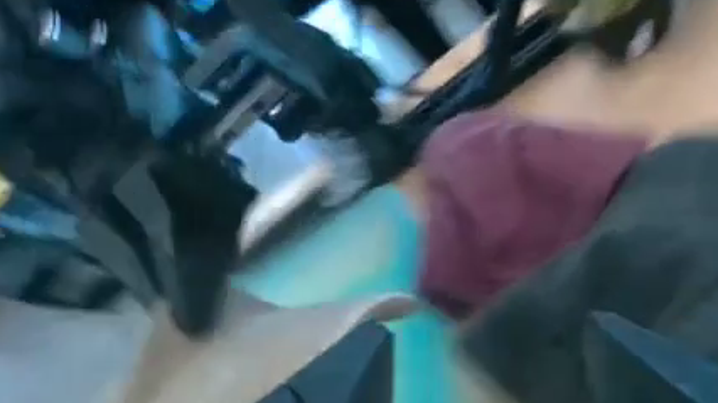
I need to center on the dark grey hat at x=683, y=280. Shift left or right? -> Right
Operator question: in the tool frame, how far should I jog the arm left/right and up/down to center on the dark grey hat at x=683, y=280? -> Right 106 millimetres and down 52 millimetres
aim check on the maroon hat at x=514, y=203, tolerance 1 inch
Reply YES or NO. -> NO
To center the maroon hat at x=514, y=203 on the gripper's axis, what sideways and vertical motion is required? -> Right 45 millimetres and down 55 millimetres
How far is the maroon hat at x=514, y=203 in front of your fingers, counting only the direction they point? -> About 269 millimetres
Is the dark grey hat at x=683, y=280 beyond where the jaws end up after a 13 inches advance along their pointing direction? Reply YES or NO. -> NO
